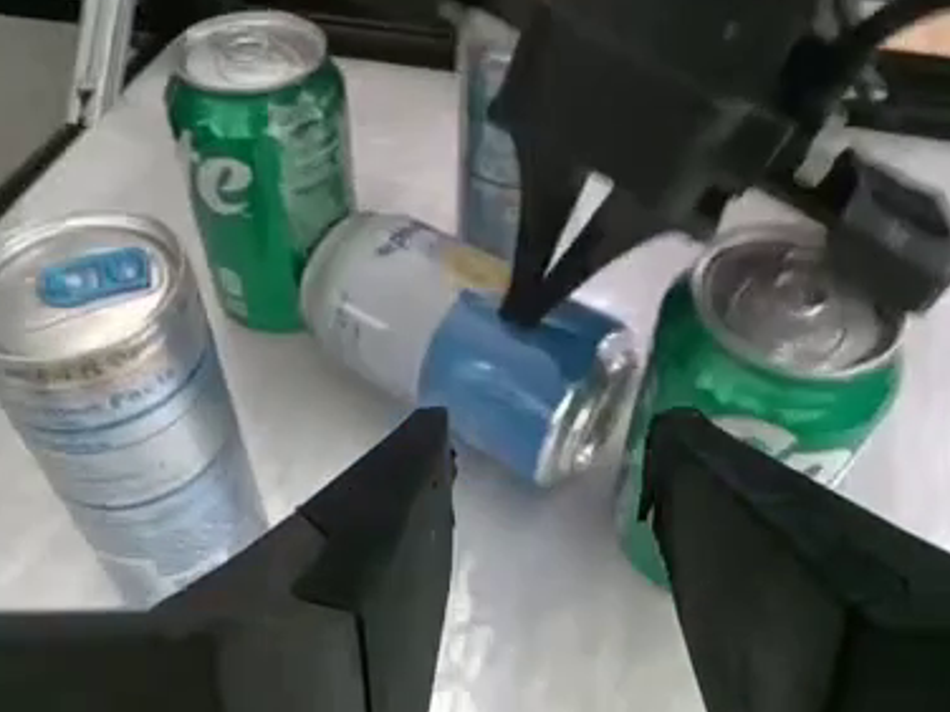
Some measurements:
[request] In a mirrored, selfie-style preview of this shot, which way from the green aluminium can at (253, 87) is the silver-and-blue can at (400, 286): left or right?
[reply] left
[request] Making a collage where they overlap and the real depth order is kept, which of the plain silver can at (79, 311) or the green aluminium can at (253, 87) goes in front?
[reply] the plain silver can
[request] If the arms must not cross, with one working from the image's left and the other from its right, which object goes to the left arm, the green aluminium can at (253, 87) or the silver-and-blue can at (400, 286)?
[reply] the green aluminium can
